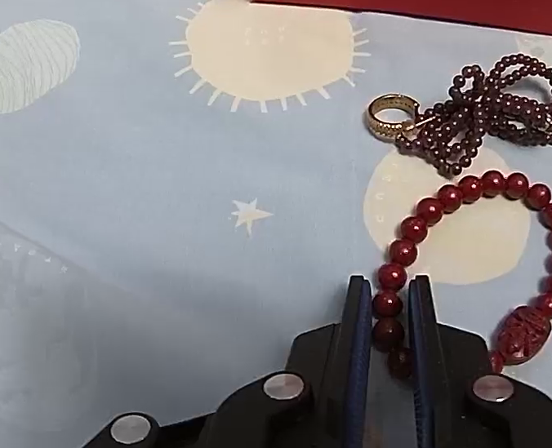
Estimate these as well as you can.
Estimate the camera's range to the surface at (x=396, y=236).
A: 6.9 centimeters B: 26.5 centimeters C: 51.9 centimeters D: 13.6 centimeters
D
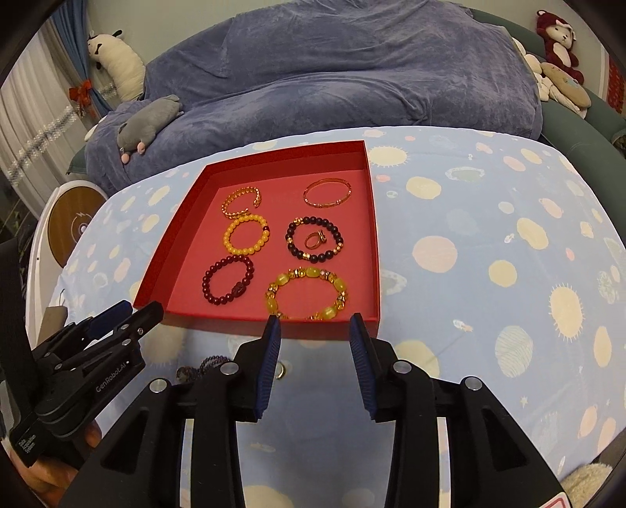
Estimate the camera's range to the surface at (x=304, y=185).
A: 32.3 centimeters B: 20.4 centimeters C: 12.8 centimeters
A
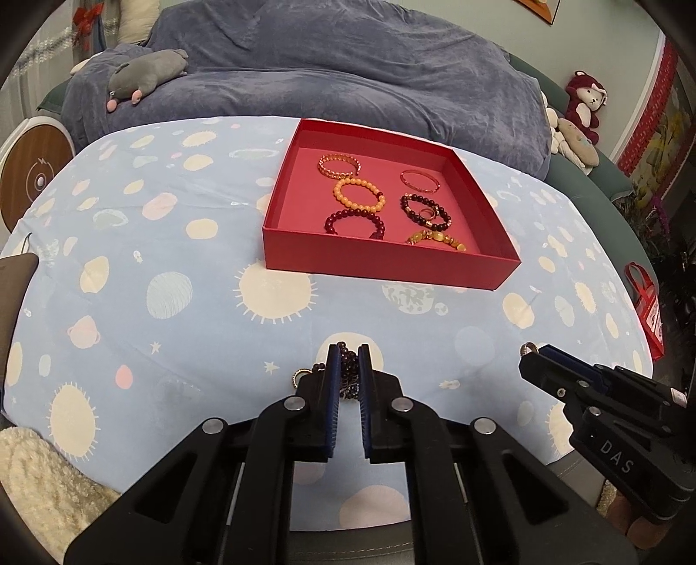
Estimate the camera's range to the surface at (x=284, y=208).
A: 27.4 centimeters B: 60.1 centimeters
A
